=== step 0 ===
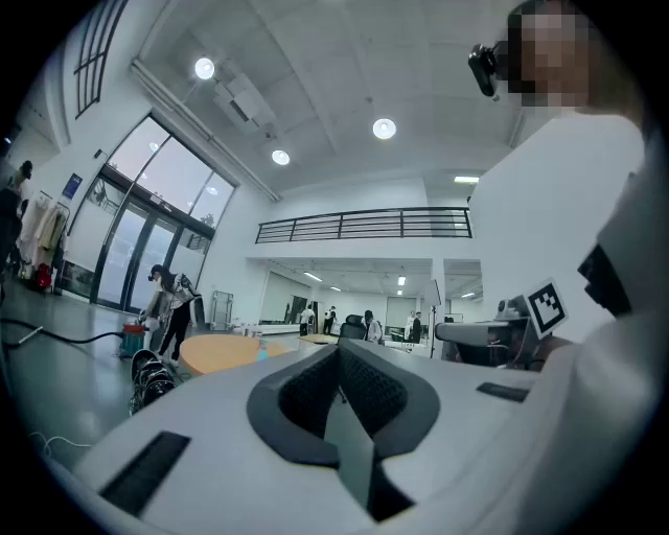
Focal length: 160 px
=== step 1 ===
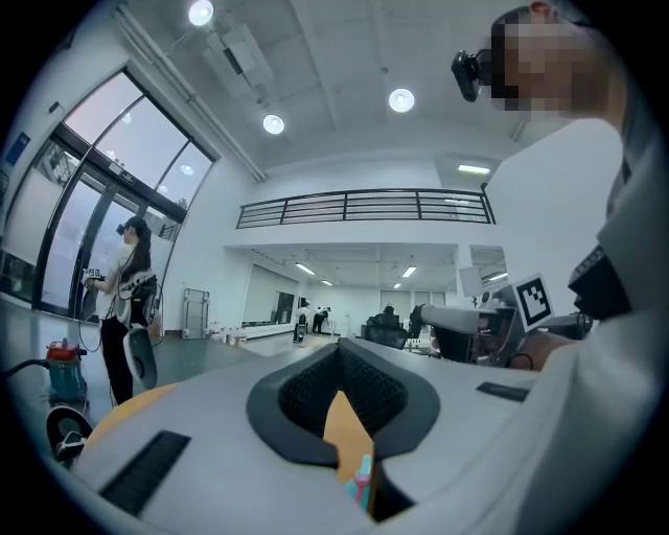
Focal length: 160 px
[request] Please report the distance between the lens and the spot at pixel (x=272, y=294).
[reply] Around 588 cm.
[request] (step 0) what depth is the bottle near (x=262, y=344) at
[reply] Around 86 cm.
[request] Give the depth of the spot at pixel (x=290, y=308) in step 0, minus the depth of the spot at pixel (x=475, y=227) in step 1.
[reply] 481 cm.
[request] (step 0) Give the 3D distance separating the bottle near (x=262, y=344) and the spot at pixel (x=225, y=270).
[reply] Around 425 cm.
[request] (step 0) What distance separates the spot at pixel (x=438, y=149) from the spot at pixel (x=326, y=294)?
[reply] Around 726 cm.
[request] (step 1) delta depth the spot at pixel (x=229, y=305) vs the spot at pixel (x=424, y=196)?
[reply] Around 95 cm.
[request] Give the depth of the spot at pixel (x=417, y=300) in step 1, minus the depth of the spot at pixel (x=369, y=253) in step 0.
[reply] 326 cm.
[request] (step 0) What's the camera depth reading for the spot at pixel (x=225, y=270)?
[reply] Around 405 cm.
